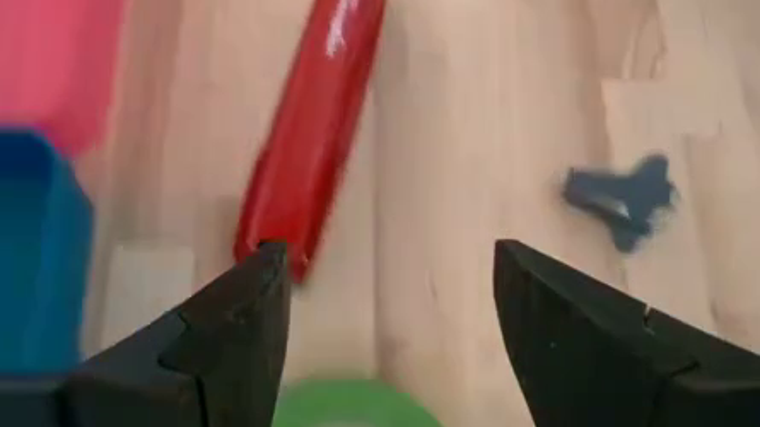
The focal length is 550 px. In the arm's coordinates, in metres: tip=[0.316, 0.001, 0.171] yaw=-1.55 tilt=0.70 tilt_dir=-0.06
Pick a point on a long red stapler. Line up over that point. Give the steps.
Long red stapler: pixel (311, 108)
Going straight down, the gripper lands at: (345, 332)
Error right in the image ≈ -0.018 m
Error up in the image ≈ 0.093 m
Image right, in the arm's axes = (cos(yaw), sin(yaw)) = (cos(-1.55), sin(-1.55)) = (0.021, -1.000)
Image up, in the arm's axes = (-sin(yaw), cos(yaw)) = (1.000, 0.021)
Move = error right · image right + error up · image up = -0.018 · (0.021, -1.000) + 0.093 · (1.000, 0.021) = (0.093, 0.020) m
New position = tip + move = (0.316, 0.001) + (0.093, 0.020) = (0.409, 0.021) m
Distance to move = √(0.093² + 0.020²) = 0.095 m
Lined up before moving (within 0.02 m)? 0.095 ≥ 0.02, so no
